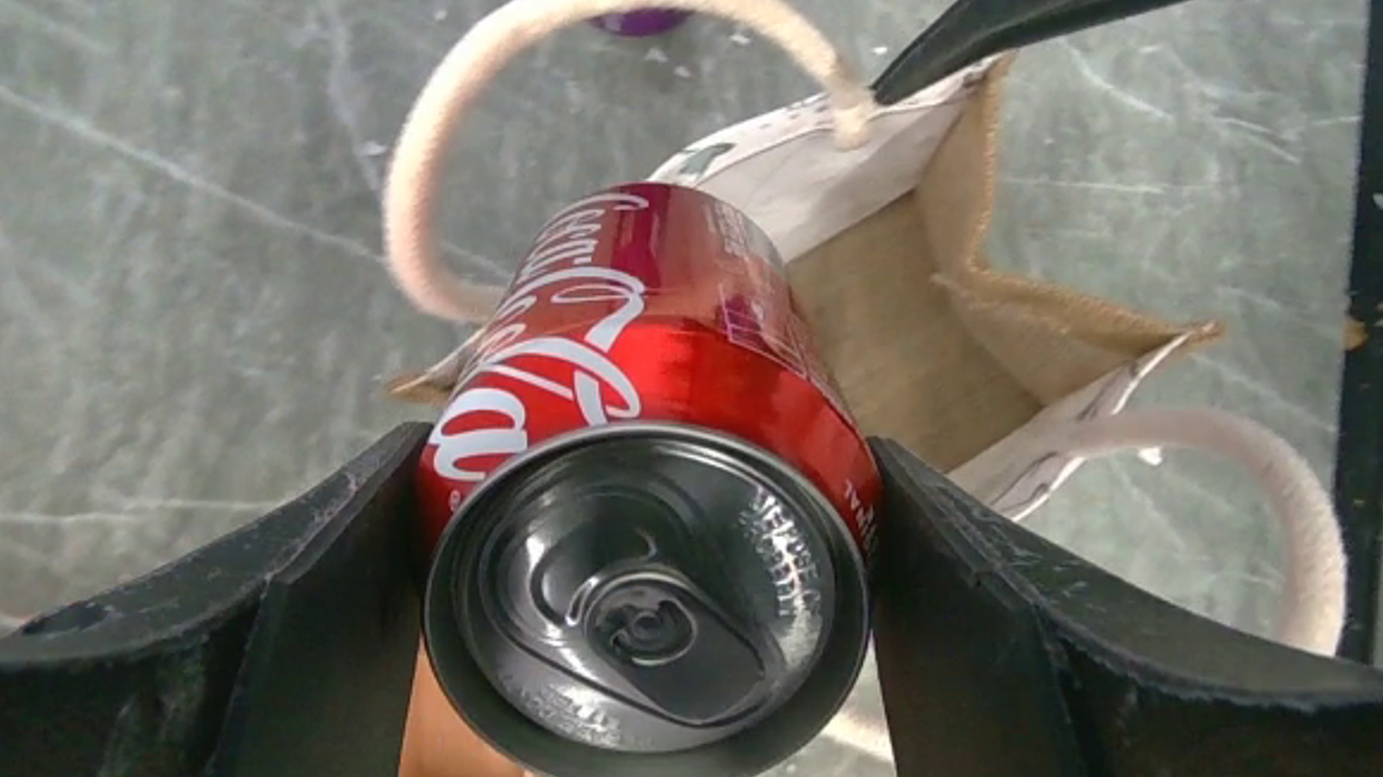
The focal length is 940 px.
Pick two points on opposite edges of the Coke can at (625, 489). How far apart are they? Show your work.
Real size ~ 5.9 cm
Edges: (420, 489), (878, 489)
Apparent size = 878 - 420 = 458 px
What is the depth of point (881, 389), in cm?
41.0
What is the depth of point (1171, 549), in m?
0.387
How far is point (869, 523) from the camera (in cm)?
12.1
